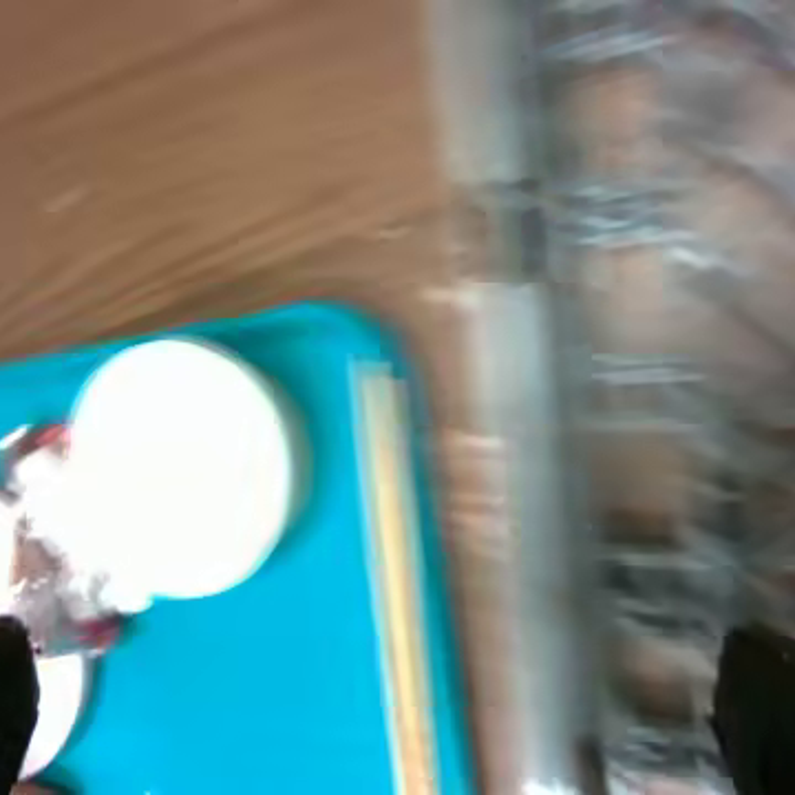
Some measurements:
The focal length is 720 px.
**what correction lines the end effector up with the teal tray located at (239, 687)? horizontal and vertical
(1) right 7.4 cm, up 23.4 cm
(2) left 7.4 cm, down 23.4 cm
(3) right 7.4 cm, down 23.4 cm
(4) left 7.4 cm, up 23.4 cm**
(2) left 7.4 cm, down 23.4 cm

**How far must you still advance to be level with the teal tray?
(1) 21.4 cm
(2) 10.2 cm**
(1) 21.4 cm

